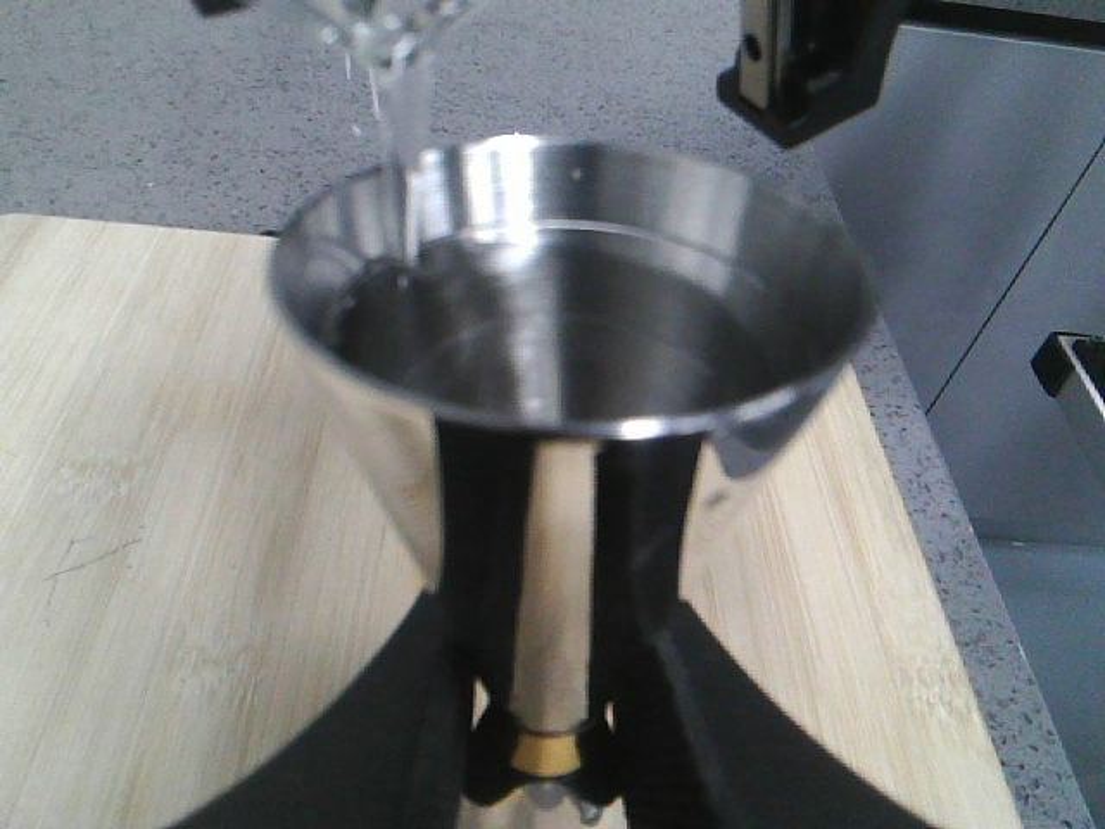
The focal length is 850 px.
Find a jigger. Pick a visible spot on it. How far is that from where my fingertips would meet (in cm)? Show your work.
Where the fingertips would meet: at (550, 621), depth ~ 11.6 cm
Jigger: at (615, 327), depth ~ 10.7 cm
Ahead = object depth - fingertip depth = 10.7 - 11.6 = -0.9 cm
Right of the fingertips ~ 0.8 cm
Down from the fingertips ~ -4.0 cm
Distance = sqrt(ahead**2 + right**2 + down**2) = sqrt((-0.9)**2 + 0.8**2 + (-4.0)**2) = 4.2 cm
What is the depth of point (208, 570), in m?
0.196
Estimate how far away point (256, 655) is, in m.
0.183
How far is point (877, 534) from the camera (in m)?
0.228
